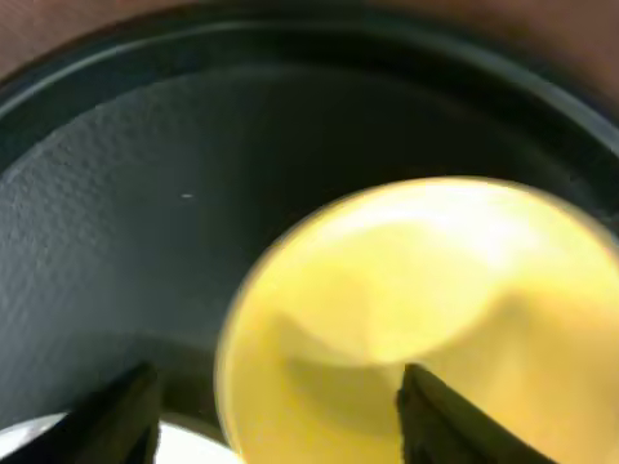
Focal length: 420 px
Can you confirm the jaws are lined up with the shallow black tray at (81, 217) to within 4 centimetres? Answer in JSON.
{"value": false}

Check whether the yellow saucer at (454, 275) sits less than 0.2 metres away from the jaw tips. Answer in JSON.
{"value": true}

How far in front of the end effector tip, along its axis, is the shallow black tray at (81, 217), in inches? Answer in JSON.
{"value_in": 3.1}

